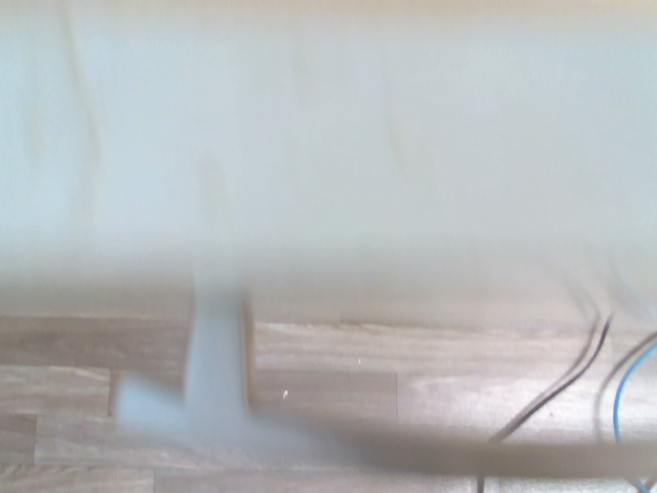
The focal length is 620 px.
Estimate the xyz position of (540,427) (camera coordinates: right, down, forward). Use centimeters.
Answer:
(28.7, 25.4, 85.9)

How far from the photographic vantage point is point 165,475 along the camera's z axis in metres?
0.858

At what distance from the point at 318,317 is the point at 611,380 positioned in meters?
0.412

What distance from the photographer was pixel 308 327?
88.3cm

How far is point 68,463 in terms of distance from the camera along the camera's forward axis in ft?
2.829

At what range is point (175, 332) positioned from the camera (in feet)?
2.902

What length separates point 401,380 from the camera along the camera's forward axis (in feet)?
2.854

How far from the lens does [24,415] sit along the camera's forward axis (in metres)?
0.873

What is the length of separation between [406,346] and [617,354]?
0.954 feet

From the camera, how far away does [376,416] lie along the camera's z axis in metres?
0.864

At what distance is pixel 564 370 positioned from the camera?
34.16 inches

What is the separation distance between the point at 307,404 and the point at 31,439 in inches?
15.12

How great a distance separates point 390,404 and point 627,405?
0.323 metres

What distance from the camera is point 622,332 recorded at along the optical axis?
0.874 metres

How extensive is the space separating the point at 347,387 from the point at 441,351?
0.142m

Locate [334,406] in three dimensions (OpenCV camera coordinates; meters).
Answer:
(0.005, 0.228, 0.867)

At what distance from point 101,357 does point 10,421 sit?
14.9cm

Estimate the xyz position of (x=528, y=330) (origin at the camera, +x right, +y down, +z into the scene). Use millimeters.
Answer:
(277, 123, 877)
